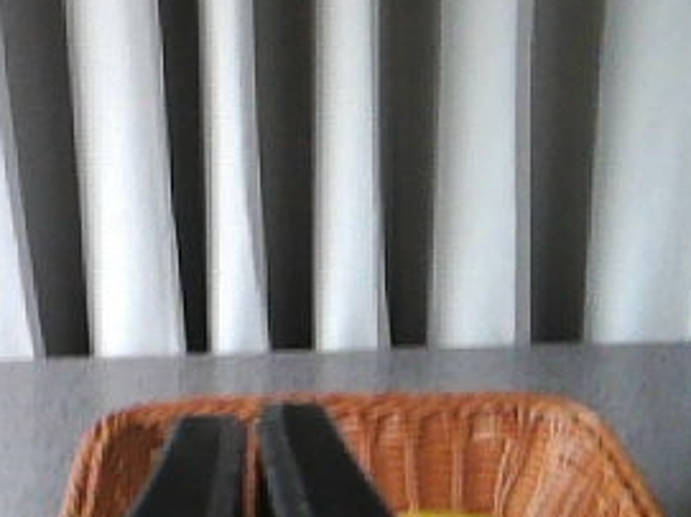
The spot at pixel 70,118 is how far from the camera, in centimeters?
Somewhere near 82.7cm.
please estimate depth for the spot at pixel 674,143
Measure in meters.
Close to 0.804m.
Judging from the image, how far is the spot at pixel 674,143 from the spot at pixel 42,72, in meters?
I get 0.409m.
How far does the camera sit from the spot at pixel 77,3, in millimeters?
765mm, roughly.
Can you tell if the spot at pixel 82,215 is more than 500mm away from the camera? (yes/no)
yes
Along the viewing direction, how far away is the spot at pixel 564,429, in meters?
Roughly 0.614m.
